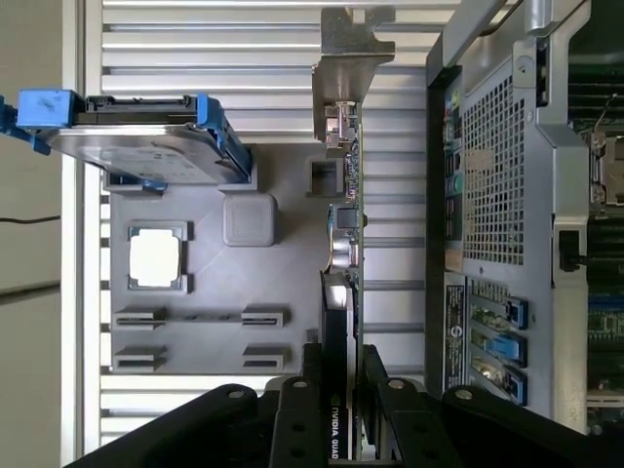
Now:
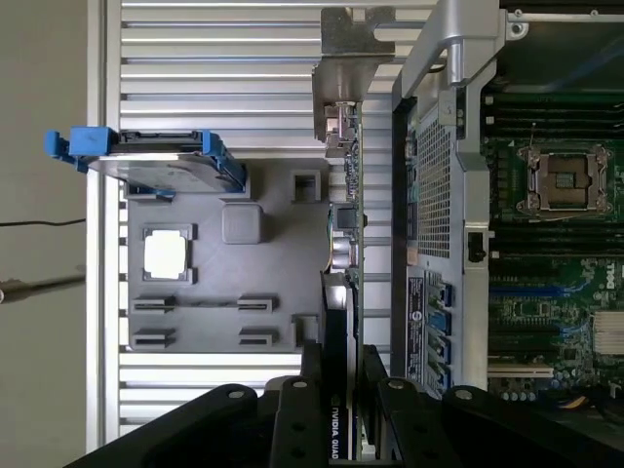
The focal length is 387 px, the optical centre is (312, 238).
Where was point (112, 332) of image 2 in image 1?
[92, 351]
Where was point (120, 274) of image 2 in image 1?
[101, 281]
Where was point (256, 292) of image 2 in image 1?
[264, 302]
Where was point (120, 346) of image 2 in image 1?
[101, 367]
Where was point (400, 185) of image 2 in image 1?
[438, 174]
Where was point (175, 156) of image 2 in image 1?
[162, 129]
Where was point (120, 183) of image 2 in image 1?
[101, 173]
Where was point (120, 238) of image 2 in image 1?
[101, 239]
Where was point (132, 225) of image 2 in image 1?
[115, 223]
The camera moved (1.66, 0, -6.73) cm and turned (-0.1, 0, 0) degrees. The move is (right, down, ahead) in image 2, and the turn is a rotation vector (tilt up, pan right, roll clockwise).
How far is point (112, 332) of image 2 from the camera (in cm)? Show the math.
Match in image 1: (92, 351)
Lens distortion: small
Corrected for the turn = (92, 351) rotated by (0.1, 0, 0) degrees = (92, 350)
Disparity in x = 92 - 112 = -20 px
Pixels from centre = 92 - 312 = -220 px
Depth = (focal length * move right - pixels from centre * move ahead) / disparity = (387 * 1.66 - (-220) * (-6.73)) / (-20) = (642.42 - 1480.6) / (-20) = -838.18 / (-20) = 41.9 cm
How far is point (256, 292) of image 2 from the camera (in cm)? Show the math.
Match in image 1: (264, 302)
Lens distortion: small
Corrected for the turn = (264, 302) rotated by (0.1, 0, 0) degrees = (264, 301)
Disparity in y = 301 - 292 = 9 px, too small to triangulate
Estimated depth: about 41.4 cm
